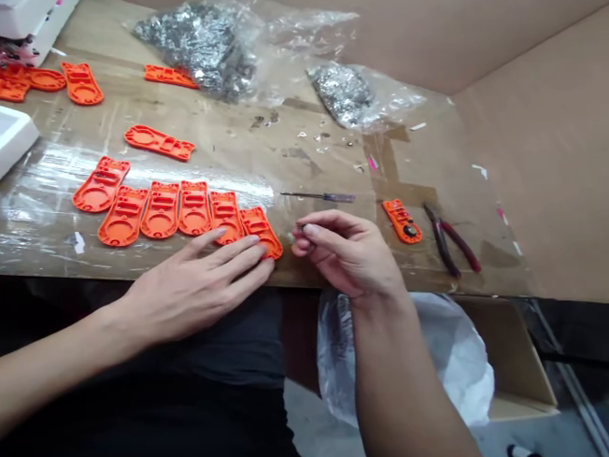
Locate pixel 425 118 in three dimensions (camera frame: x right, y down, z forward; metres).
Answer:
(0.258, -0.321, 0.676)

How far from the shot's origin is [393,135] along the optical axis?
0.593 metres

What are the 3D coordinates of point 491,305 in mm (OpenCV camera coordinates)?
(429, 230, 875)

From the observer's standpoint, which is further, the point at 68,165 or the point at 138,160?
the point at 138,160

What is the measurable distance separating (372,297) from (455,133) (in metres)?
0.569

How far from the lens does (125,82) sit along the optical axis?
1.101ft

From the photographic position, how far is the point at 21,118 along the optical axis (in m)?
0.233

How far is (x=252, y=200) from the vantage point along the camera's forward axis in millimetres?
390

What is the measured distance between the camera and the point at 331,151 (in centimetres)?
49.6

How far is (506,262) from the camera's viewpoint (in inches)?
24.40

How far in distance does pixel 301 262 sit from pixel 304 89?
0.413m

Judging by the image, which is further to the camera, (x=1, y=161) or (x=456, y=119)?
(x=456, y=119)

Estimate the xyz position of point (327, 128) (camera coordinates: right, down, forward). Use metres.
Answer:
(0.041, -0.234, 0.511)

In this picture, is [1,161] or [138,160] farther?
[138,160]

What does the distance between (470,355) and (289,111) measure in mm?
669

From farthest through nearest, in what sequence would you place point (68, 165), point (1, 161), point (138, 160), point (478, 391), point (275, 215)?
point (478, 391) → point (275, 215) → point (138, 160) → point (68, 165) → point (1, 161)

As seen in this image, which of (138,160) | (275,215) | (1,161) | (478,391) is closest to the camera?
(1,161)

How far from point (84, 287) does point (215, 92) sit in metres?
0.592

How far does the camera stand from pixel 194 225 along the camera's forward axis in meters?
0.334

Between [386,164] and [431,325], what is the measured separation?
1.810 ft

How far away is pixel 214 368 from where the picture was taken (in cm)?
38.2

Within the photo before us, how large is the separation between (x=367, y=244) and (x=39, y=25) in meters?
0.512

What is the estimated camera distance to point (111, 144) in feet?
1.021
